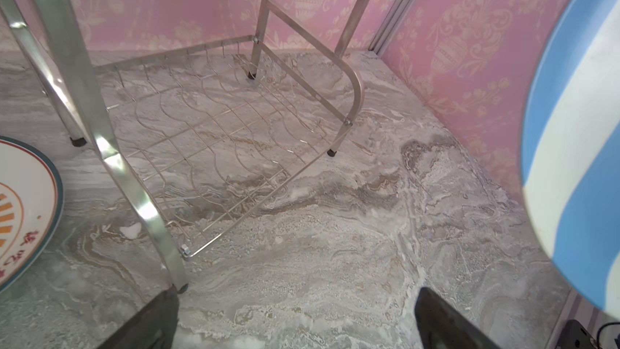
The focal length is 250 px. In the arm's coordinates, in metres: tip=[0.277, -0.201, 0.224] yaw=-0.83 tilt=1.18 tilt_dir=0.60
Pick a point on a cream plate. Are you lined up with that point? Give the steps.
Cream plate: pixel (6, 192)
Going straight down, the gripper lands at: (228, 348)
Offset right in the image ≈ -0.256 m
Offset up in the image ≈ 0.122 m
Image right, in the arm's axes = (cos(yaw), sin(yaw)) = (cos(-0.83), sin(-0.83)) = (0.675, -0.738)
Image up, in the arm's axes = (-sin(yaw), cos(yaw)) = (0.738, 0.675)
Move = offset right × image right + offset up × image up = -0.256 × (0.675, -0.738) + 0.122 × (0.738, 0.675) = (-0.083, 0.271) m
New position = tip + move = (0.277, -0.201) + (-0.083, 0.271) = (0.194, 0.070) m
Distance to move = √((-0.083)² + 0.271²) = 0.283 m
Lined up (within 0.02 m)? 0.283 ≥ 0.02, so no
